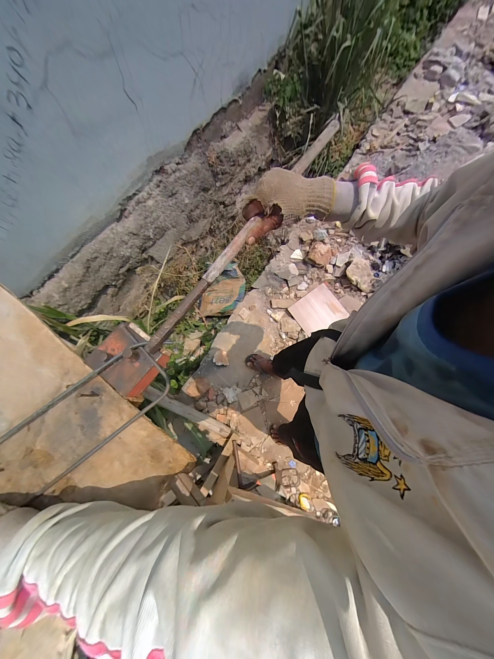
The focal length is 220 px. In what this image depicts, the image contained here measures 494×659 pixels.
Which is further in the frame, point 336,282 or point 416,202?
point 336,282

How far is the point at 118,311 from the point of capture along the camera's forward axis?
1.448 meters

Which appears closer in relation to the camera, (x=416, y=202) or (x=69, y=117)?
(x=416, y=202)

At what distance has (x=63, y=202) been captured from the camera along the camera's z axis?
3.118ft

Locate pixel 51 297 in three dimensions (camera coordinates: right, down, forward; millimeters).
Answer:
(-961, -156, 1073)

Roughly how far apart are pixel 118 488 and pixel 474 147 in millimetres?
2783

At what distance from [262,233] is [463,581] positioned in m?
0.404

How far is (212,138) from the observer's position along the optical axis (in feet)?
4.858

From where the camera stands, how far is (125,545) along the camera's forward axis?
0.687ft

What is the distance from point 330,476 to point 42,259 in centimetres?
138.7

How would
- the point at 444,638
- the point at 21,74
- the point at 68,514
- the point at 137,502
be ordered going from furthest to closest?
the point at 21,74 > the point at 137,502 > the point at 68,514 > the point at 444,638

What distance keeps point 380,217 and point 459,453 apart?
38.5cm

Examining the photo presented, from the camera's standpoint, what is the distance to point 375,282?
138.8cm

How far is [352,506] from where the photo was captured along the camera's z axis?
0.485 ft

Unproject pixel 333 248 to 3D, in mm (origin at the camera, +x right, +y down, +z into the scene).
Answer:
(627, -590, 1590)

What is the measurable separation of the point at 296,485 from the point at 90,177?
1.833 meters

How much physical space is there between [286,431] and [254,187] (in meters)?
2.110

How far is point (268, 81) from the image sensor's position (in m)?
1.661

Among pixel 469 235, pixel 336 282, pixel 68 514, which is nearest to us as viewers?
pixel 469 235

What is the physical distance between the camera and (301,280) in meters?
1.555

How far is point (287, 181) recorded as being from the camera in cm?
36.2

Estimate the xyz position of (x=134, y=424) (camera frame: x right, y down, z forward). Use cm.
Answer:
(-17.9, 15.1, 34.8)

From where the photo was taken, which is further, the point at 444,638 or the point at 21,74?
the point at 21,74
